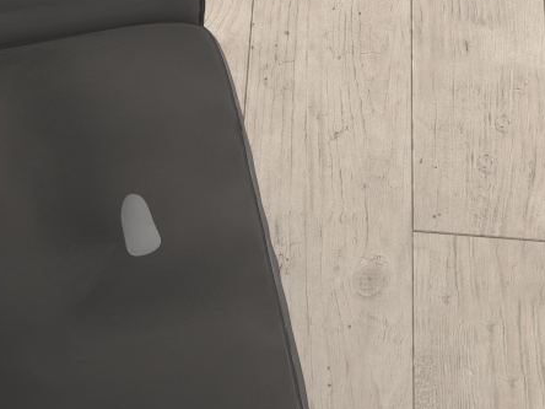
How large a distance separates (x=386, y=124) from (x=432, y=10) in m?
0.23

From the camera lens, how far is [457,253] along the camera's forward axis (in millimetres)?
1581

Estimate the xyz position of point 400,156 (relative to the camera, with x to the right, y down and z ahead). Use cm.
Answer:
(19, -7, 164)

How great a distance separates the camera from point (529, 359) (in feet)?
5.00

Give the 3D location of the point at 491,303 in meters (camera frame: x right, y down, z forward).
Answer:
(0.31, 0.14, 1.55)

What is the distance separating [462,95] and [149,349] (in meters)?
0.89

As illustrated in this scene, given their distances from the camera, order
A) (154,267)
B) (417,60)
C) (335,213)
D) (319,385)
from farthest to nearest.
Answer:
(417,60) → (335,213) → (319,385) → (154,267)

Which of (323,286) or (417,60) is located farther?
(417,60)

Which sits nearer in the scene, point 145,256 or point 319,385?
point 145,256

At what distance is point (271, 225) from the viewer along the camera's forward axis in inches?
62.3

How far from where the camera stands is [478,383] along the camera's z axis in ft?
4.94

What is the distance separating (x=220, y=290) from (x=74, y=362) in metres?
0.15

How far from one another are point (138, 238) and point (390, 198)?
69 cm

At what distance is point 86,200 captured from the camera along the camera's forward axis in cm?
101

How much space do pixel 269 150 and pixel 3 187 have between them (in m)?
0.67

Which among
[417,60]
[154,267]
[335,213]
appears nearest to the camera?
[154,267]

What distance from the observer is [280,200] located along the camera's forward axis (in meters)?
1.60

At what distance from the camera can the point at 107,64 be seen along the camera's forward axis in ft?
3.56

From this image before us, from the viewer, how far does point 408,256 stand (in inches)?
62.0

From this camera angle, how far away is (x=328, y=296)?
1.54 metres

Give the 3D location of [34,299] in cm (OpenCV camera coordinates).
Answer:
(-21, 8, 97)

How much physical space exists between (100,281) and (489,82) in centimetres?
92

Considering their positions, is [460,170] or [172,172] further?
[460,170]
